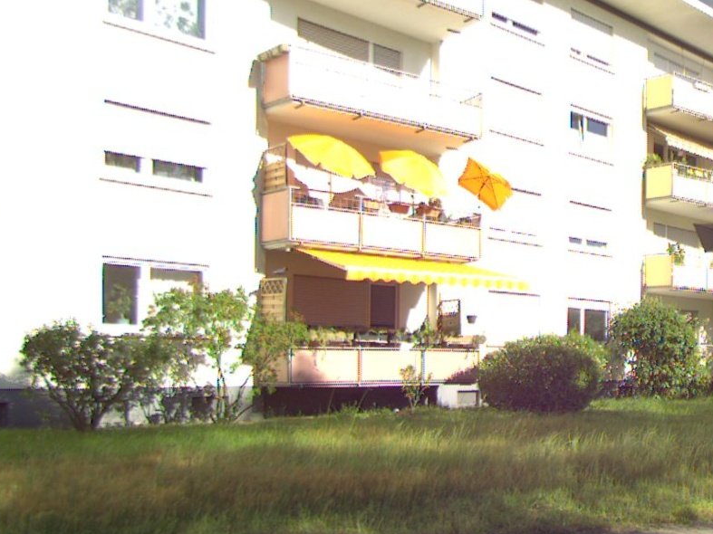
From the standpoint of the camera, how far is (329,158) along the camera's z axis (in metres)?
18.5

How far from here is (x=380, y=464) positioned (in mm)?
8444

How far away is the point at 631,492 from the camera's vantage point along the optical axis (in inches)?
302

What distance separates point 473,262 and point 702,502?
43.1 ft

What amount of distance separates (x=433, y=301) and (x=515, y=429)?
1122cm

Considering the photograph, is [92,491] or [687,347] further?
[687,347]

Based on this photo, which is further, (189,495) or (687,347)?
(687,347)

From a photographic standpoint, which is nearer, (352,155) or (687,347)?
(352,155)

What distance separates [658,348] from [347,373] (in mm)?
9581

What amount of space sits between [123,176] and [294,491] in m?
11.6

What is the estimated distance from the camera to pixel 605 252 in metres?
26.7

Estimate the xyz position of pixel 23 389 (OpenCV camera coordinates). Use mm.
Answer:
(-4840, 1813, 14692)

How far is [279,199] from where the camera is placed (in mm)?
18933

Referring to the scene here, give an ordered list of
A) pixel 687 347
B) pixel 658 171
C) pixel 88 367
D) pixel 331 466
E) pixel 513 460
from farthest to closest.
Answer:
pixel 658 171 > pixel 687 347 > pixel 88 367 > pixel 513 460 > pixel 331 466

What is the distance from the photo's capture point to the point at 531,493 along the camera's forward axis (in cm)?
772

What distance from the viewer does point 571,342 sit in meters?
18.2

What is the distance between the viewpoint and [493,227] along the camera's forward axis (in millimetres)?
23975

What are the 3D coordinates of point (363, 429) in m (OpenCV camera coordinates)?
(0.10, 2.07, 12.02)

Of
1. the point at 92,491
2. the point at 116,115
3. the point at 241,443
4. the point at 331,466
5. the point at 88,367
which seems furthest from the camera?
the point at 116,115

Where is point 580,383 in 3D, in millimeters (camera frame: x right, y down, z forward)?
(4620, 2307, 18057)

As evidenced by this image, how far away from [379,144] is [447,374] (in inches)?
223

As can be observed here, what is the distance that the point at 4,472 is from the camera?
817cm

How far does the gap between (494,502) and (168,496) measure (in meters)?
2.58
